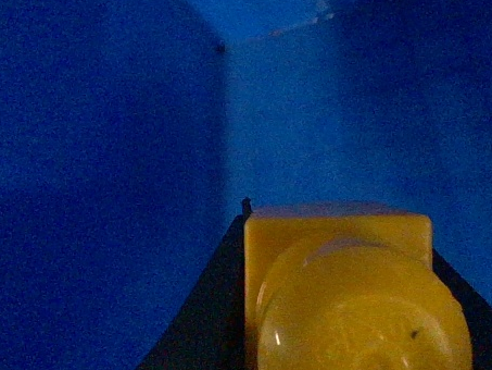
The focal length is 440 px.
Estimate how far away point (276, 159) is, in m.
0.27
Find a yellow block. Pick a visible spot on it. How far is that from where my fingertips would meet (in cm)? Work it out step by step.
Where the fingertips would meet: at (315, 235), depth: about 10.0 cm
Yellow block: at (349, 305), depth: about 6.1 cm
Ahead = object depth - fingertip depth = 6.1 - 10.0 = -3.9 cm
Right of the fingertips: about 0.1 cm
Down from the fingertips: about 0.1 cm
Total distance = sqrt(ahead^2 + right^2 + down^2) = sqrt((-3.9)^2 + 0.1^2 + 0.1^2) = 3.9 cm
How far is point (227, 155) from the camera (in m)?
0.28
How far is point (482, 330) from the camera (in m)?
0.07
